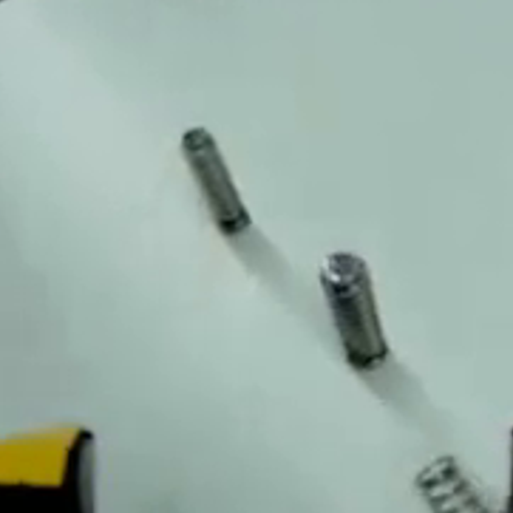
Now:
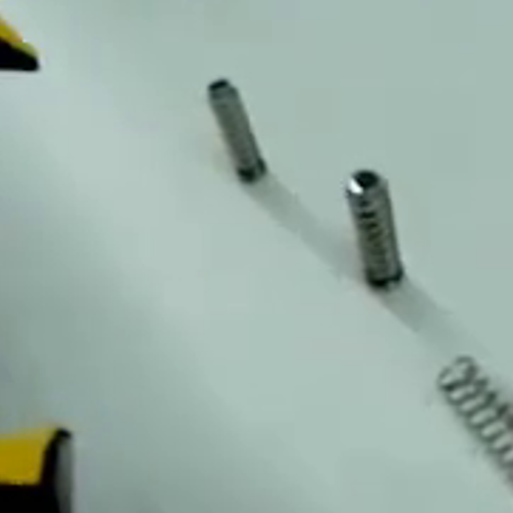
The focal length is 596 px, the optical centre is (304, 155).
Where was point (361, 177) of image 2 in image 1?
[338, 260]
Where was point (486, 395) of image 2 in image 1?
[466, 497]
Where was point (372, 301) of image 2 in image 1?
[353, 380]
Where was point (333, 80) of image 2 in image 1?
[325, 118]
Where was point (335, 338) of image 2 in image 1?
[311, 418]
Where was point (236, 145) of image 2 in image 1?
[215, 196]
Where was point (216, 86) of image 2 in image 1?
[193, 135]
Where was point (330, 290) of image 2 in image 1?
[310, 361]
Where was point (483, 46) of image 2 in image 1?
[488, 82]
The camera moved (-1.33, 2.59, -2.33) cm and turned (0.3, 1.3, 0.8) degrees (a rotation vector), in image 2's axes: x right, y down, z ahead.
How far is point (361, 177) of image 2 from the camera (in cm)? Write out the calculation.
Same point in image 1: (338, 260)
Lens distortion: small
Corrected for the turn = (338, 260) rotated by (-0.3, -1.3, -0.8) degrees = (326, 263)
Parallax in y = 263 - 177 = 86 px
Pixels from centre = 263 - 155 = 108 px
Depth = (focal length * move down - pixels from centre * move ahead) / parallax = (596 * 2.59 - 108 * (-2.33)) / 86 = (1543.64 - (-251.64)) / 86 = 1795.28 / 86 = 20.9 cm
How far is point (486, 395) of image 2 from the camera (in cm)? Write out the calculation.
Same point in image 1: (466, 497)
Lens distortion: too large to triangulate
Estimated depth: about 19.4 cm
